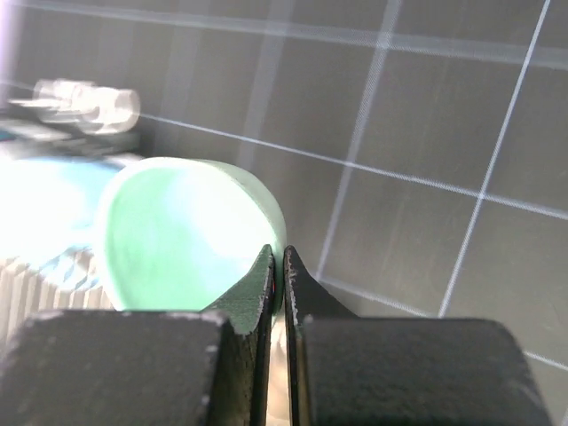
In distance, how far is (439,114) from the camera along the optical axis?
0.893 ft

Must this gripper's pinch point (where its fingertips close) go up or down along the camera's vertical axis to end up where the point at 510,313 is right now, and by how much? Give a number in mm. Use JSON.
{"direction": "down", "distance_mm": 59}

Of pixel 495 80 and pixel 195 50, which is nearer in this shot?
pixel 495 80

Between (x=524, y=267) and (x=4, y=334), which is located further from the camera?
(x=4, y=334)

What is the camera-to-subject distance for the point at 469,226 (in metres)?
0.27

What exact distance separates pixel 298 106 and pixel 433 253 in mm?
172

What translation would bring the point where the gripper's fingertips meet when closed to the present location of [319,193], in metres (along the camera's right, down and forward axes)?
(0.033, -0.036, 0.164)

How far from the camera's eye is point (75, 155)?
0.30 metres

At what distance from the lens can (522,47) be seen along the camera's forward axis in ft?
0.82

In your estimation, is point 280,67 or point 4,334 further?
point 4,334

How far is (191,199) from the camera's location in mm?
173

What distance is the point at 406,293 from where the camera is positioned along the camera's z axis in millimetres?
290

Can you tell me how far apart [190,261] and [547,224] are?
250mm

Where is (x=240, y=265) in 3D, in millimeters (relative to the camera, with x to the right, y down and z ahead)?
(-23, 27, 176)

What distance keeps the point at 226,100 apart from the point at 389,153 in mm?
166

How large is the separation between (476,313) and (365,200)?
124mm

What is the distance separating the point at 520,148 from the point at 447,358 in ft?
0.92

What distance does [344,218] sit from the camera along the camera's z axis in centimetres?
30.6

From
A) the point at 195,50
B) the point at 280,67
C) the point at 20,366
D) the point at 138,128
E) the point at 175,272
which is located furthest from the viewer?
the point at 138,128

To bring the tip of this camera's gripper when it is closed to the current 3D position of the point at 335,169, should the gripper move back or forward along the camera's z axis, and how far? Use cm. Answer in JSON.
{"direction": "forward", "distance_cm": 15.7}

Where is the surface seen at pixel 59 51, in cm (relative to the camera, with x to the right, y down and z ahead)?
(-28.0, -20.0, 42.7)

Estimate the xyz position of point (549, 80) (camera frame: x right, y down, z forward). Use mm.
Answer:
(188, -94, 244)

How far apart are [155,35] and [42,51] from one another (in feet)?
0.60

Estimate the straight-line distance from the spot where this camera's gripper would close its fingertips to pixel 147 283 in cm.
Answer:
6.8

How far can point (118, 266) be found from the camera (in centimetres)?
15.8

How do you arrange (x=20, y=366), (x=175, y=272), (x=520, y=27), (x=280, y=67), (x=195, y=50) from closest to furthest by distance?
(x=20, y=366), (x=175, y=272), (x=520, y=27), (x=280, y=67), (x=195, y=50)

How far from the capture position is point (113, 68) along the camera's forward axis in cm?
39.6
